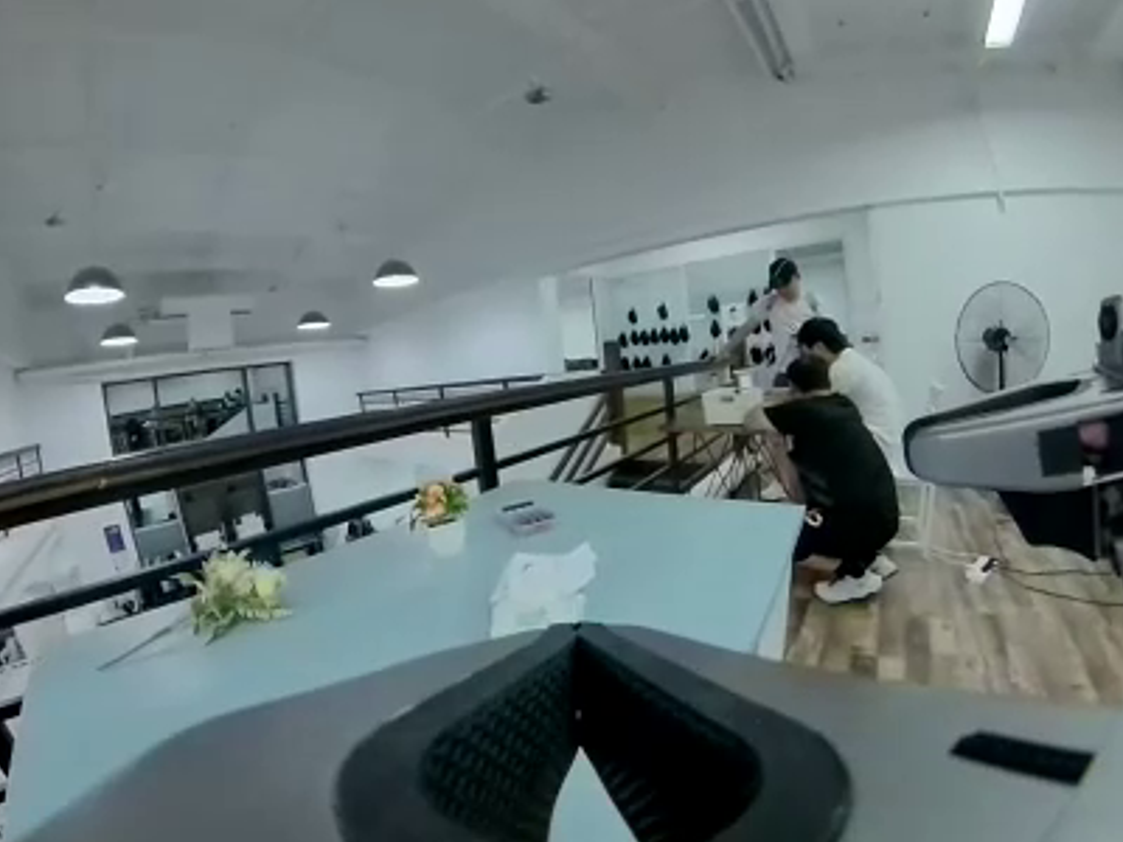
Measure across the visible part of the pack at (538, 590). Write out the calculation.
True span ≈ 13.4 cm
Edge pixels: (489, 599), (591, 581)
Span in pixels = √((591 − 489)² + (599 − 581)²) = 104 px
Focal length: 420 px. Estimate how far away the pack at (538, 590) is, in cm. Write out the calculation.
Depth = focal length × true span / span in pixels = 420 × 13.4 / 104 = 54.1 cm
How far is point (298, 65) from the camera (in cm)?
220.2
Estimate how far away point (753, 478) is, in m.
3.04
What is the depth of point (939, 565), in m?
1.62
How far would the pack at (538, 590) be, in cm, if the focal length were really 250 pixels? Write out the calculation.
Depth = focal length × true span / span in pixels = 250 × 13.4 / 104 = 32.2 cm
